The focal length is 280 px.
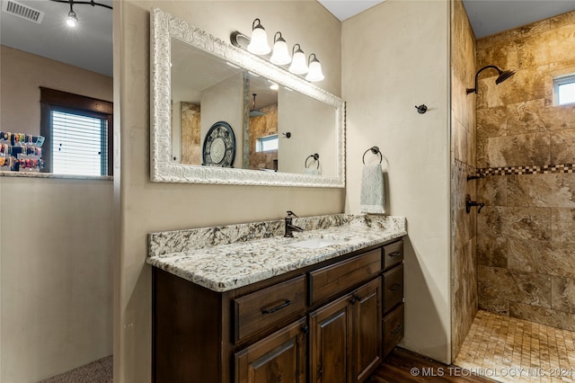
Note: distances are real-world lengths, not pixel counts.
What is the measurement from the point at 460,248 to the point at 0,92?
15.3ft

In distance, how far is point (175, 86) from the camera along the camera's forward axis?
4.59 ft

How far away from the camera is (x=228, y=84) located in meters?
1.66

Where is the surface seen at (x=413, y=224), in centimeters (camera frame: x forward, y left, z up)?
(211, -95, -25)

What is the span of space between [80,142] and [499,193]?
4.85 m

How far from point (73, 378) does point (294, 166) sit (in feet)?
6.40

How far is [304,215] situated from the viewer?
7.04 feet

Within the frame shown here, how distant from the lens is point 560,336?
232cm

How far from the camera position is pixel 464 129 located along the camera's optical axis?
7.80 ft

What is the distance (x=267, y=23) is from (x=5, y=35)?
9.09 feet

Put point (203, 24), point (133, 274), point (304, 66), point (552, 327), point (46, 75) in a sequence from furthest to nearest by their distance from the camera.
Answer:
point (46, 75) → point (552, 327) → point (304, 66) → point (203, 24) → point (133, 274)

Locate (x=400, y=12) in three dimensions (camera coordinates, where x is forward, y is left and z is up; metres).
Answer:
(2.19, -0.89, 1.41)

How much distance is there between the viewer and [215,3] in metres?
1.56

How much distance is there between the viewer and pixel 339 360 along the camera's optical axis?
1.41 metres

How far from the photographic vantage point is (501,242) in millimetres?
2781

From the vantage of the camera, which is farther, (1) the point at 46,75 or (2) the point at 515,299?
(1) the point at 46,75

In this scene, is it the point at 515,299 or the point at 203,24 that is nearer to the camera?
the point at 203,24

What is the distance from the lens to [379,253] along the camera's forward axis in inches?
70.7

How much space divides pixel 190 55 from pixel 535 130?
3.04m

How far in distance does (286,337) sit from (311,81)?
1.78 meters

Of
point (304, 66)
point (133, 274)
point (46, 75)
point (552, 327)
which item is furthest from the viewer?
point (46, 75)

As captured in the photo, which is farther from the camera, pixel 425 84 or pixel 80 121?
pixel 80 121

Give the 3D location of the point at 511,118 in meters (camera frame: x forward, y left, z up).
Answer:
(2.72, -2.19, 0.71)
